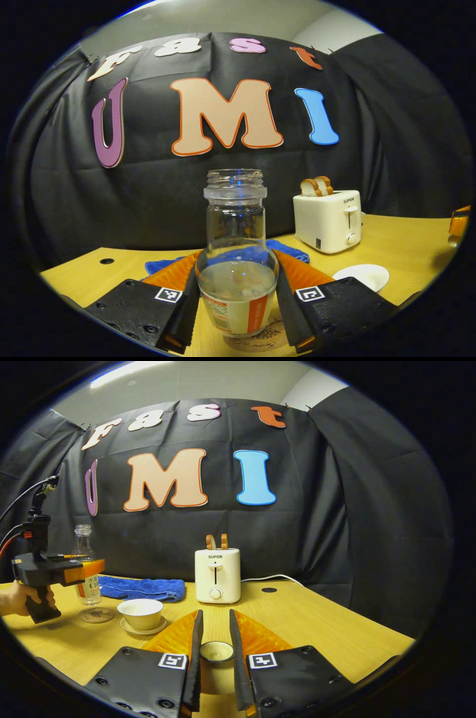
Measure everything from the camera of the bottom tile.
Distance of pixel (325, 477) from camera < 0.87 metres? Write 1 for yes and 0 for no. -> 1
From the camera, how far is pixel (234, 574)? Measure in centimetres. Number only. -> 41.3
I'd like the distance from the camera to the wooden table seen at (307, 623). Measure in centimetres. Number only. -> 26.8
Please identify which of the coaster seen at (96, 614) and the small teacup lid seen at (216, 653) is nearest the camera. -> small teacup lid
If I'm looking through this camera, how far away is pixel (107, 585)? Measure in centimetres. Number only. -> 39.9
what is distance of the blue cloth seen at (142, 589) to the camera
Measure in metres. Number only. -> 0.420
